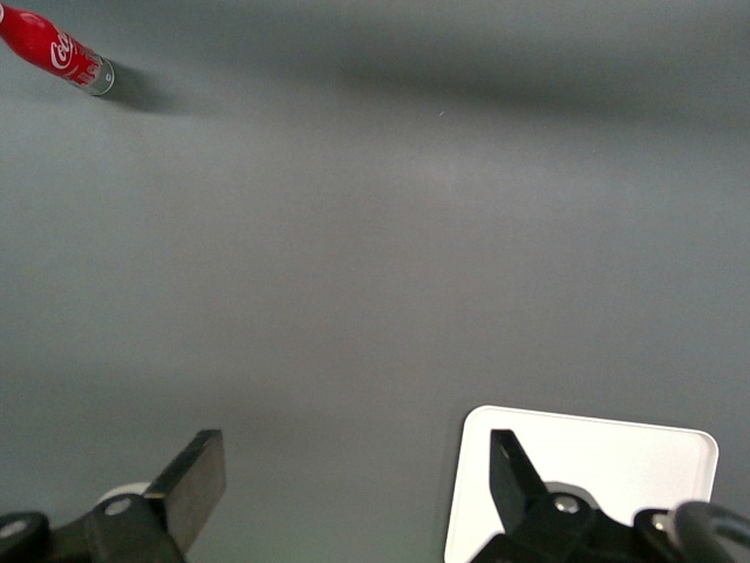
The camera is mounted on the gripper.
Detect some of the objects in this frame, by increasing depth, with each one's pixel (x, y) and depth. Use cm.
red coca-cola bottle: [31, 35], 48.0 cm
white tray: [627, 468], 64.6 cm

